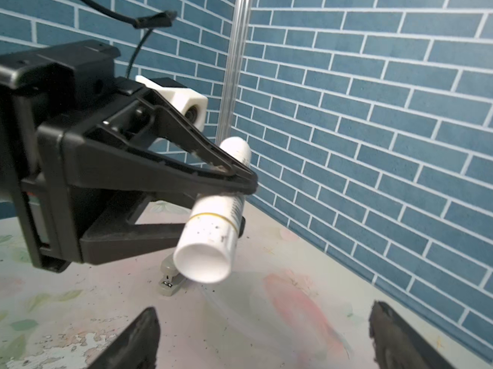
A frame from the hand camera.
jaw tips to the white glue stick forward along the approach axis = 1.7 cm.
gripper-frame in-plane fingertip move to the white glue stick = 2.2 cm to the left, then 1.3 cm up.
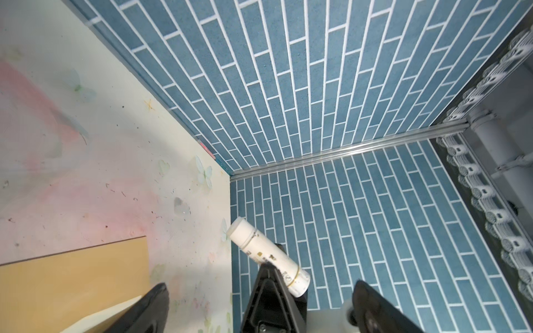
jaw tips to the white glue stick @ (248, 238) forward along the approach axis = 7.9 cm.
